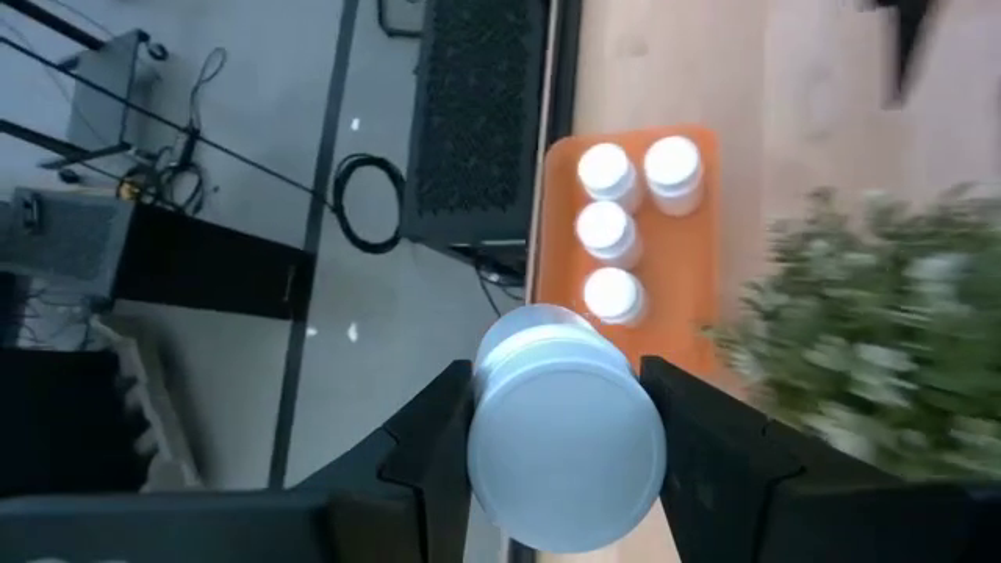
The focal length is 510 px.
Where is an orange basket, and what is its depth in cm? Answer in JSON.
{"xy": [676, 268], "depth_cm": 40.9}
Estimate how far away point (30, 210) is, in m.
1.381
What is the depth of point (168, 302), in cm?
129.7
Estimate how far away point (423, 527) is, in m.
0.062
